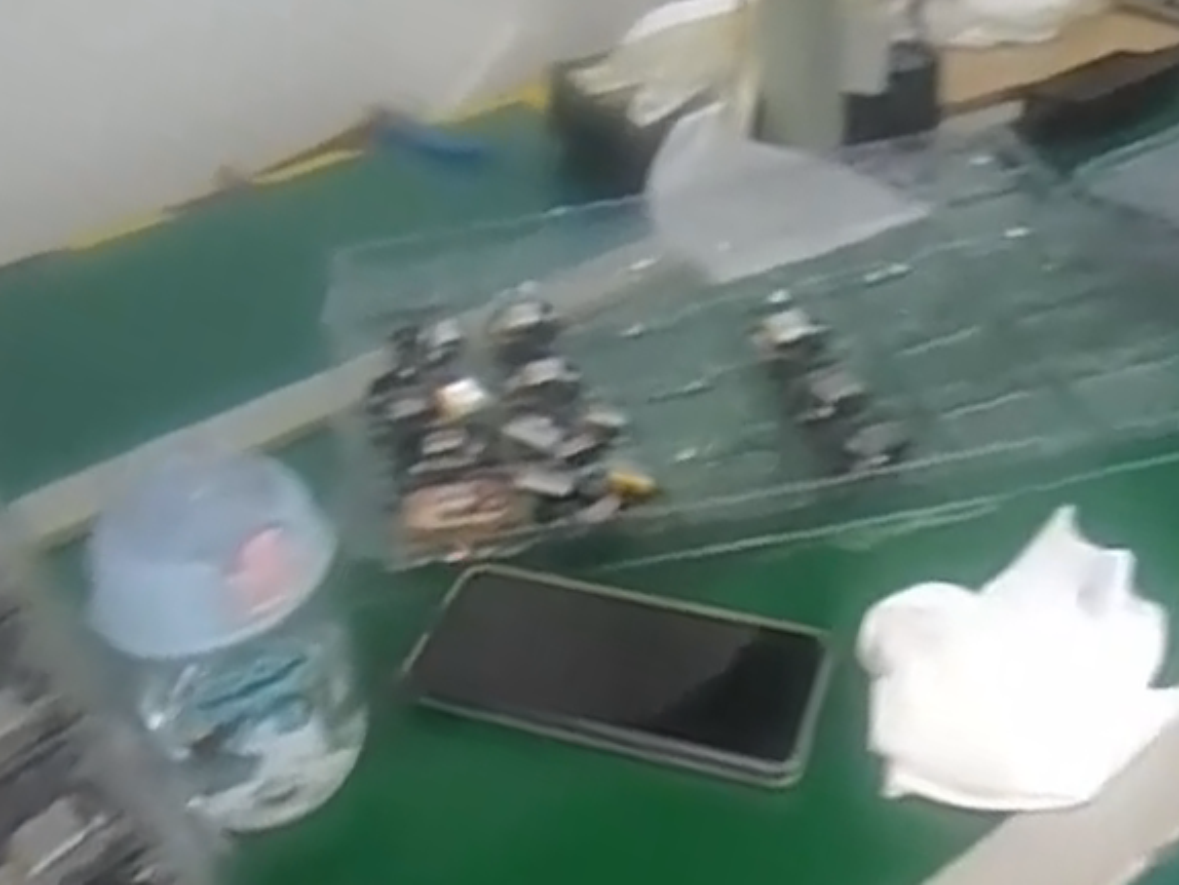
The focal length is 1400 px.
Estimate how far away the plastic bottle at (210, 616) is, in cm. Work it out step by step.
Endpoints: (230, 449), (232, 833)
Physical size ≈ 13.7 cm
Size in pixels = sqrt((232 - 230)^2 + (833 - 449)^2) = 384 px
Depth = focal length * physical size / size in pixels = 1400 * 13.7 / 384 = 49.9 cm
